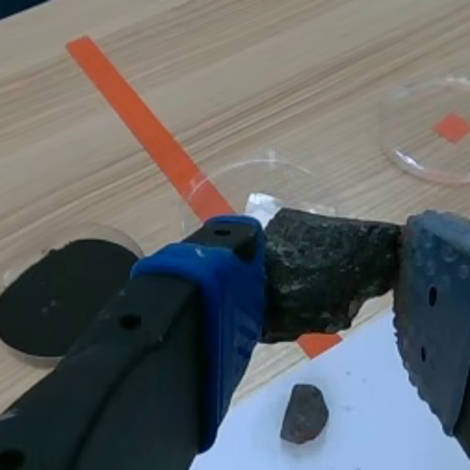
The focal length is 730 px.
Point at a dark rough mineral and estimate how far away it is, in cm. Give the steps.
Location: (307, 413)
Edge pixels: (298, 443), (314, 388)
Apparent span = sqrt((314 - 298)**2 + (443 - 388)**2) = 57 px
Physical span ~ 2.5 cm
Depth = focal length * physical span / apparent span = 730 * 2.5 / 57 = 32.0 cm
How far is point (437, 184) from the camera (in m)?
0.428
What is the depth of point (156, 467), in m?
0.099
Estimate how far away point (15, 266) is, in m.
0.406
